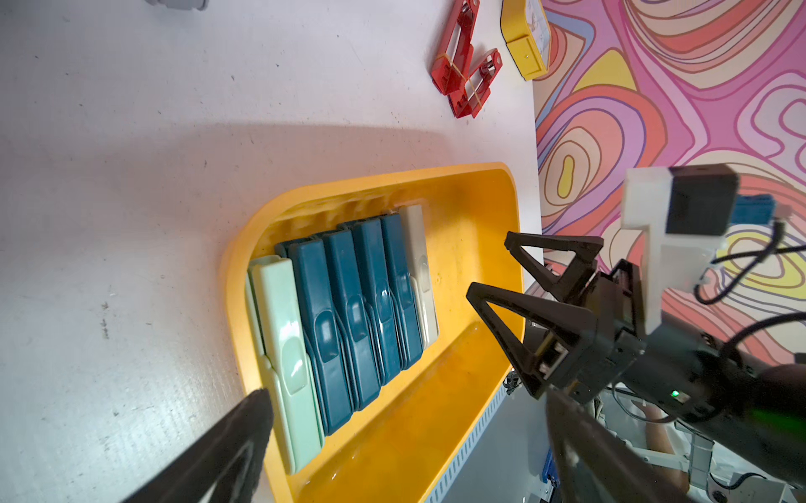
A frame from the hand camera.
1. Relative to the gripper, how far over to the left or right is the yellow storage box at 384,460 in millimeters? A rough figure will do. Tell me briefly.
Approximately 17 millimeters left.
2. For this image, determine the depth of the yellow storage box at 384,460. Use millimeters. A rough figure will do. Tell me briefly.
Close to 252 millimeters.
